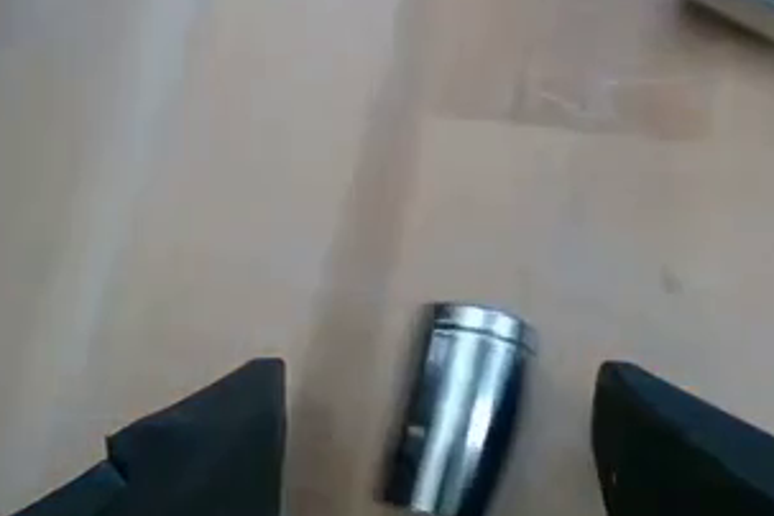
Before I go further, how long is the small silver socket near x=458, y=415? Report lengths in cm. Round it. 3cm
